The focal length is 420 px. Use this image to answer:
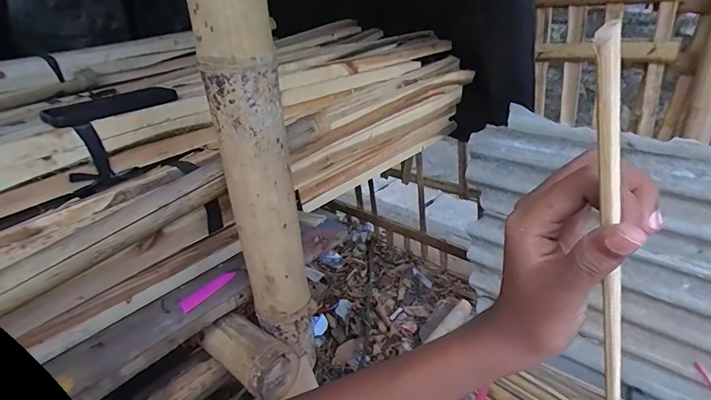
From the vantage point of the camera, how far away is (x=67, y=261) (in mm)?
448

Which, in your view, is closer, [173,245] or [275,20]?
[173,245]

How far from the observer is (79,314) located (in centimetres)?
58.0

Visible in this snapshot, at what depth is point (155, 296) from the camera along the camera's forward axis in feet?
2.150

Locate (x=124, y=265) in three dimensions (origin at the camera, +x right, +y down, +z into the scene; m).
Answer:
(-0.306, 0.087, 0.552)

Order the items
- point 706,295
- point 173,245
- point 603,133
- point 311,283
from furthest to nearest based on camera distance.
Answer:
point 311,283 → point 706,295 → point 173,245 → point 603,133

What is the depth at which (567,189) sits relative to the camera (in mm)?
210

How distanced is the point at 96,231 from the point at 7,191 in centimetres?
12.4

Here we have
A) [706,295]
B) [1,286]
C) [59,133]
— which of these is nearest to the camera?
[1,286]

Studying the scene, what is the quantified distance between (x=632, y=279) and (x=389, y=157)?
585 millimetres

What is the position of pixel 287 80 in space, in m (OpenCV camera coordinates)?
(-0.127, -0.221, 0.771)

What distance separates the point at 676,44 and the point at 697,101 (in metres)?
0.127

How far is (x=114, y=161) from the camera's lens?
574mm

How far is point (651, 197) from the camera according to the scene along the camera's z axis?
212mm

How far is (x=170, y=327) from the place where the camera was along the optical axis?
0.578 m

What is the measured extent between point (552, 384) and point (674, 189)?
455 mm

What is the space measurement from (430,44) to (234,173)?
0.793m

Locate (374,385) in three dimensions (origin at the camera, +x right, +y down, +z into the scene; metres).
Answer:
(0.014, 0.134, 0.301)

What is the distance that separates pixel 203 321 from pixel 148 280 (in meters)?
0.119

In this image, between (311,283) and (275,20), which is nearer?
(275,20)

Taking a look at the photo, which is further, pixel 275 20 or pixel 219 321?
pixel 275 20

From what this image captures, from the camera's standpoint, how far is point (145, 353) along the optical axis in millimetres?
548

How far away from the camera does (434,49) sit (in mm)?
1085
